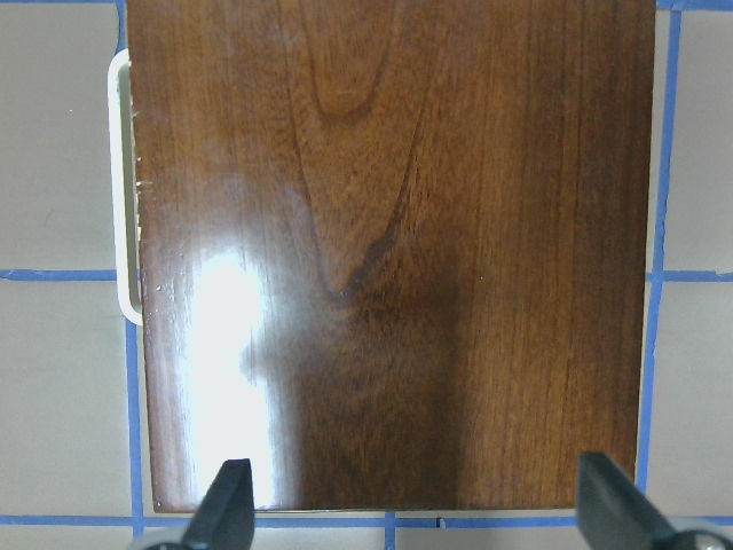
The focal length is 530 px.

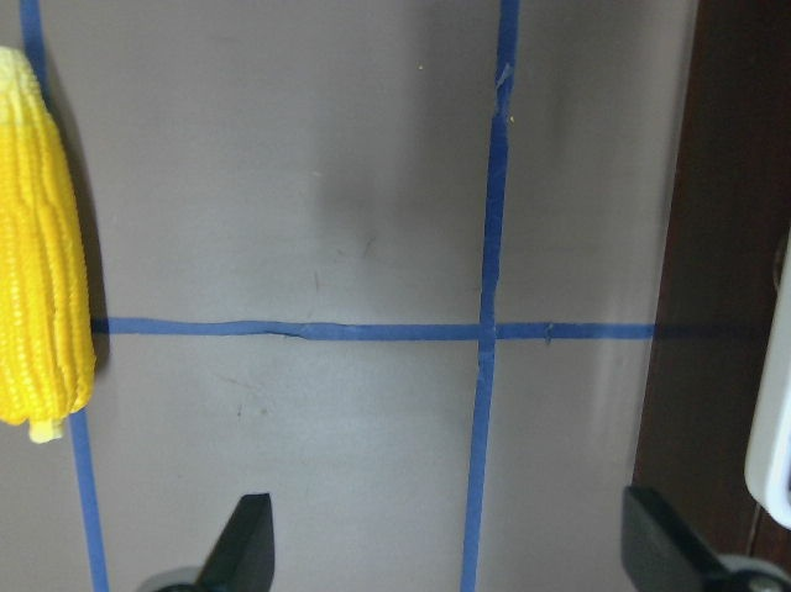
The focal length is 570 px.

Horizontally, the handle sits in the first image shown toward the left.
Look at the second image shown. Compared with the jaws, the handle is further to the right in the image.
